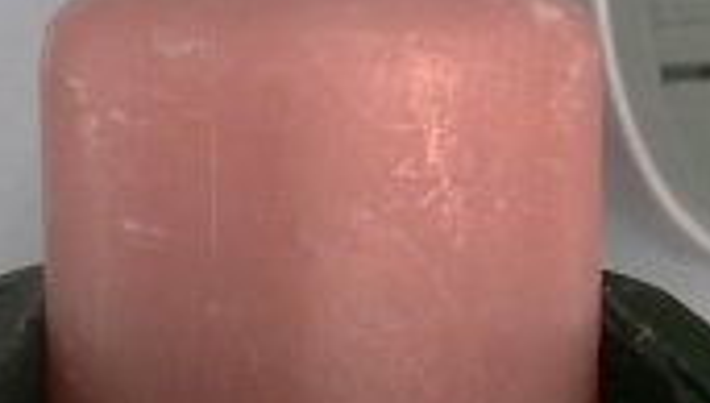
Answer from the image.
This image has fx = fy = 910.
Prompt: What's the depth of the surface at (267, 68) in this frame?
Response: Approx. 8 cm.

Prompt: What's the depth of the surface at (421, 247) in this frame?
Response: Approx. 8 cm.

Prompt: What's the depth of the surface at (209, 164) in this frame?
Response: Approx. 8 cm.

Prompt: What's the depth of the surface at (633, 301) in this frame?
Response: Approx. 9 cm.

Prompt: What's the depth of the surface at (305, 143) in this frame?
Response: Approx. 8 cm.

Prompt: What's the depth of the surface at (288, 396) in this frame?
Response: Approx. 8 cm.

